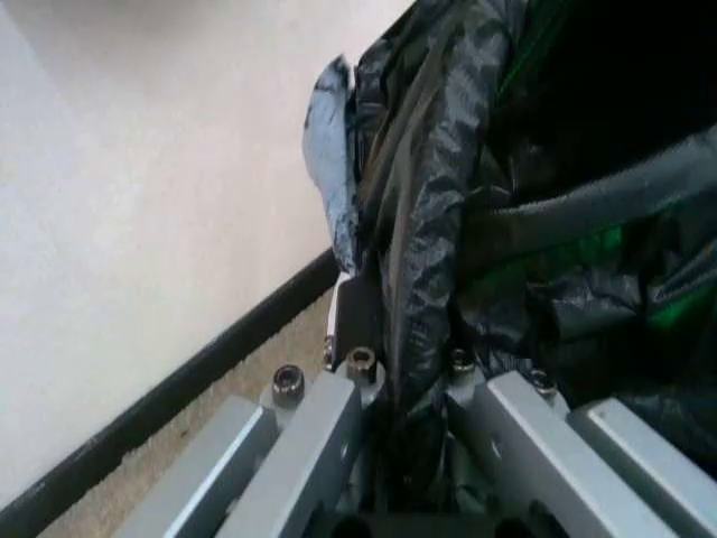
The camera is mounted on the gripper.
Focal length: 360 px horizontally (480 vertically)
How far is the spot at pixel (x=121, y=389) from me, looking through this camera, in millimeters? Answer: About 457 mm.
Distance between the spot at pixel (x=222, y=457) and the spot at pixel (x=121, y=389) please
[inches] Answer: That's roughly 18.8 in.
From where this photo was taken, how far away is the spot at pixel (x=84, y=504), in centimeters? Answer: It's roughly 46.3 cm from the lens.
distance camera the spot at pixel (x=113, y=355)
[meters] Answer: The camera is 0.435 m from the spot at pixel (x=113, y=355).
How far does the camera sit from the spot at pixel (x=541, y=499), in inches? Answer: About 2.8 in.
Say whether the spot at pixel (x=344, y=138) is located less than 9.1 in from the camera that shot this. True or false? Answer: True
